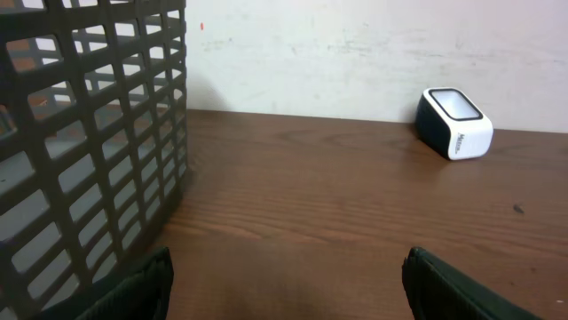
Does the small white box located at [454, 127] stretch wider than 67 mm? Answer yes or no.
yes
